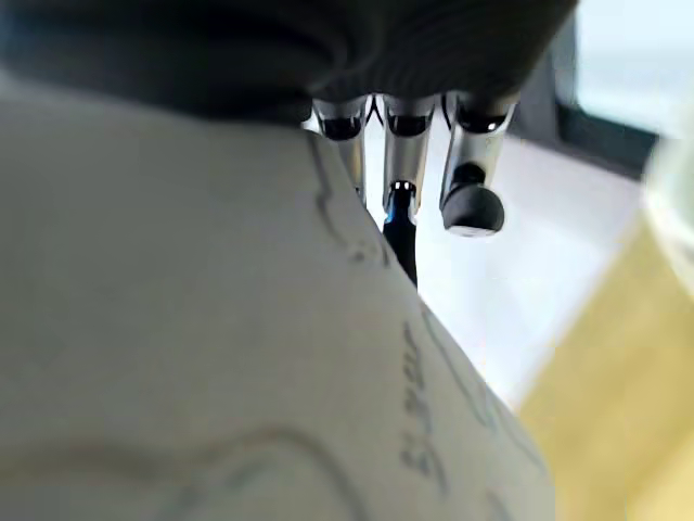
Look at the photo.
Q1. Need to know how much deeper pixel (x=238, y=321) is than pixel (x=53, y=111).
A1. Compared with pixel (x=53, y=111), pixel (x=238, y=321) is farther from the lens by 2.1 cm.

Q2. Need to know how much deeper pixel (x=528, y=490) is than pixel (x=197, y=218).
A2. Compared with pixel (x=197, y=218), pixel (x=528, y=490) is farther from the lens by 3.6 cm.

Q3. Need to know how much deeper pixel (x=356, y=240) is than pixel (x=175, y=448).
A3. Compared with pixel (x=175, y=448), pixel (x=356, y=240) is farther from the lens by 3.0 cm.

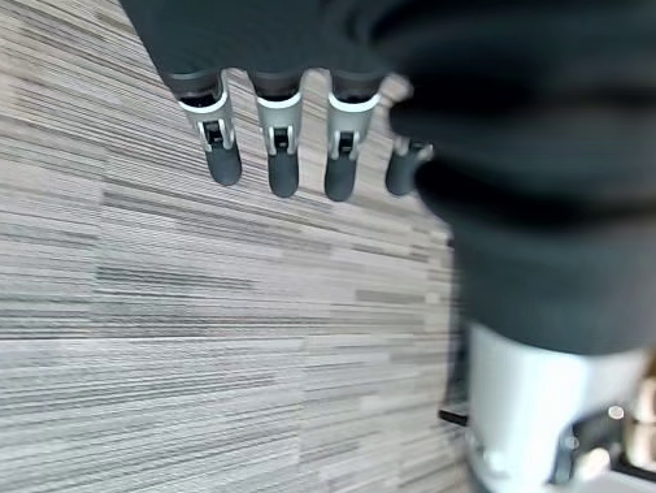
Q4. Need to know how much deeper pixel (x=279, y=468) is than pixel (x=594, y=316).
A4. Compared with pixel (x=594, y=316), pixel (x=279, y=468) is farther from the lens by 81.0 cm.

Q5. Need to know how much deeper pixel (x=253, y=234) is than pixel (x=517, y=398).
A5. Compared with pixel (x=517, y=398), pixel (x=253, y=234) is farther from the lens by 74.3 cm.

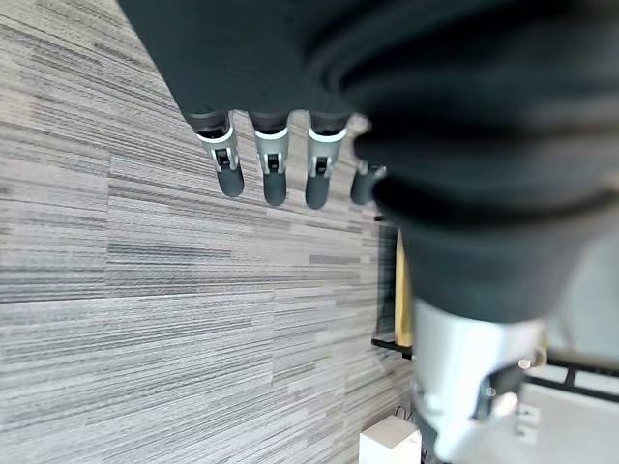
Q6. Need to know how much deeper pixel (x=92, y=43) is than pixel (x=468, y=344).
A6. Compared with pixel (x=468, y=344), pixel (x=92, y=43) is farther from the lens by 48.1 cm.

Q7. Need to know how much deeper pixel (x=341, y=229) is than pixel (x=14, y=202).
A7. Compared with pixel (x=14, y=202), pixel (x=341, y=229) is farther from the lens by 67.2 cm.

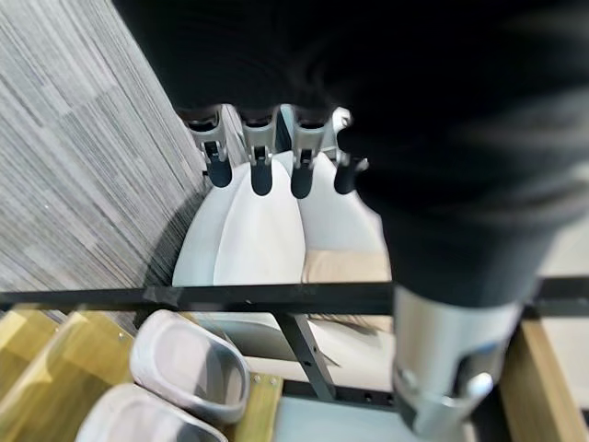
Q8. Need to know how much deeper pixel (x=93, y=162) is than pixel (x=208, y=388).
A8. Compared with pixel (x=208, y=388), pixel (x=93, y=162) is farther from the lens by 34.8 cm.

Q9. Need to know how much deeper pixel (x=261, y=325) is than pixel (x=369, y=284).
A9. Compared with pixel (x=369, y=284), pixel (x=261, y=325) is farther from the lens by 31.2 cm.

